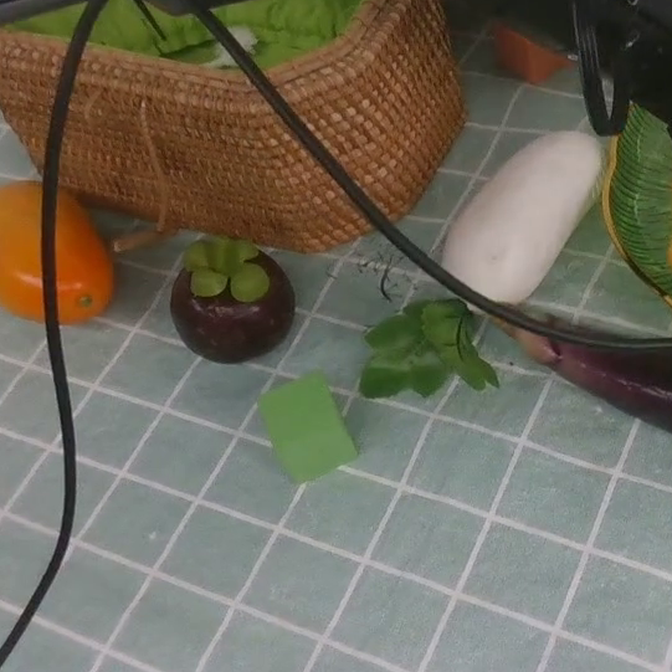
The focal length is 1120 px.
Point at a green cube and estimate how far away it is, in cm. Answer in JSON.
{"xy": [313, 445], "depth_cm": 54.4}
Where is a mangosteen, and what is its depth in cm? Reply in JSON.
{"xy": [231, 306], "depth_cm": 57.8}
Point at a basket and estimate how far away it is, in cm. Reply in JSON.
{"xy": [186, 159], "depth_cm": 61.6}
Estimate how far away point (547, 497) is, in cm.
52.8
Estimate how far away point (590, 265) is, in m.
0.610
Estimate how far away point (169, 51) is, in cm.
75.2
